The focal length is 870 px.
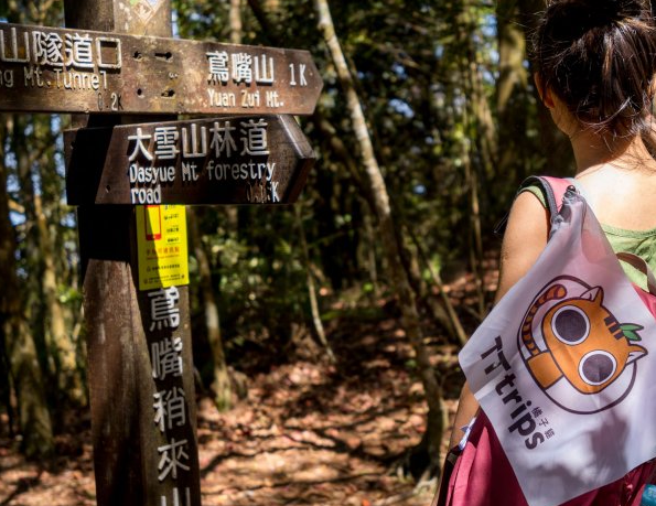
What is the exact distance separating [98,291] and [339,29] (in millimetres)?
5887

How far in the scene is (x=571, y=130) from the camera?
1768 mm

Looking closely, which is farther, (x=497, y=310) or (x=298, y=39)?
(x=298, y=39)

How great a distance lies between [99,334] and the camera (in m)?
2.85

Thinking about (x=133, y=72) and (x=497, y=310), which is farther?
(x=133, y=72)

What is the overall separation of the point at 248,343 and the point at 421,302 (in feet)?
6.87

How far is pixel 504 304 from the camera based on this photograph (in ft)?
5.03

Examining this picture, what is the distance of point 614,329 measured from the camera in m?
1.47

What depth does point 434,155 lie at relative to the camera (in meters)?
11.6

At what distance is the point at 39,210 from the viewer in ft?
31.5

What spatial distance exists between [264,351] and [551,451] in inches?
312

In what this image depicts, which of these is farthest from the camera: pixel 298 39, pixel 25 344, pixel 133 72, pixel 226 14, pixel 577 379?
pixel 226 14

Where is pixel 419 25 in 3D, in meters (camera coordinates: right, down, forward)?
(1.06, -2.62, 9.96)

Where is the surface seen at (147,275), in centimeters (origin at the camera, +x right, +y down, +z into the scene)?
(-57, 7, 281)

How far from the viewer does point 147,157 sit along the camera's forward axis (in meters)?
2.69

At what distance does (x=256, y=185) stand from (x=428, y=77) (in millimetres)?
9011

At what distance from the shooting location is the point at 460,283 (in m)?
10.2

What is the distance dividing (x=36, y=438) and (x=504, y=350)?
19.5 ft

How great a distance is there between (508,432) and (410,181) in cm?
1024

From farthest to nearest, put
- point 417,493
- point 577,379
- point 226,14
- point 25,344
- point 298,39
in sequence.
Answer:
point 226,14 → point 298,39 → point 25,344 → point 417,493 → point 577,379

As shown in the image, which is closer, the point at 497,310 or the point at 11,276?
the point at 497,310

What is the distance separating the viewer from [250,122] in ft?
8.48

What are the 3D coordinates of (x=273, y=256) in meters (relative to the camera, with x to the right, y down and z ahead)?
(-0.56, 0.03, 9.23)
